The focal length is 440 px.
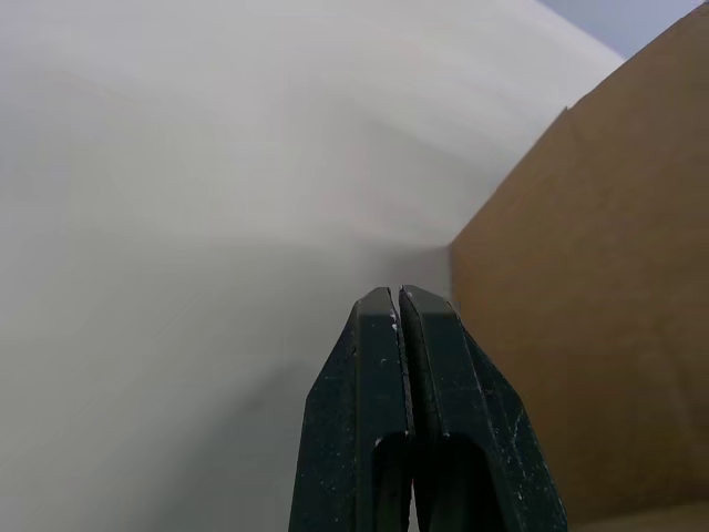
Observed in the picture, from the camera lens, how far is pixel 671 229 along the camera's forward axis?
7.4cm

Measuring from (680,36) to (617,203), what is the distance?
34 mm

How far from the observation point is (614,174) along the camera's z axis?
89 millimetres

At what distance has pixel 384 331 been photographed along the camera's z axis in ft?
0.235

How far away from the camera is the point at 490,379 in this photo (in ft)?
0.219

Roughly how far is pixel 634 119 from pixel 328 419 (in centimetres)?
8.5

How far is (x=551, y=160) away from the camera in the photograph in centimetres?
11.1

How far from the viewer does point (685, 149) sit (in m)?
0.076

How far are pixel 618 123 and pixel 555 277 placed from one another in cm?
3.5

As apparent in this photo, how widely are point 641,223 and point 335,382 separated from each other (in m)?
0.063

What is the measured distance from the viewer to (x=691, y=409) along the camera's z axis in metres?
0.064

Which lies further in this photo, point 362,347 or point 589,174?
point 589,174

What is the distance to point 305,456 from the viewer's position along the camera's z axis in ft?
0.189

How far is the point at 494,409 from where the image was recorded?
62 millimetres

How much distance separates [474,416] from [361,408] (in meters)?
0.015

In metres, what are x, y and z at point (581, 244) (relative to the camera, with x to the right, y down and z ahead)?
(0.049, -0.004, 0.093)

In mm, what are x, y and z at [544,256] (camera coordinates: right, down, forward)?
(46, -2, 105)

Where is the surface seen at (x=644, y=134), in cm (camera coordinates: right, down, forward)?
(5.7, -2.6, 8.5)

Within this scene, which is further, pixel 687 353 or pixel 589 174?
pixel 589 174

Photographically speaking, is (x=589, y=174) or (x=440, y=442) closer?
(x=440, y=442)

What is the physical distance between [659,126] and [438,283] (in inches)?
3.17
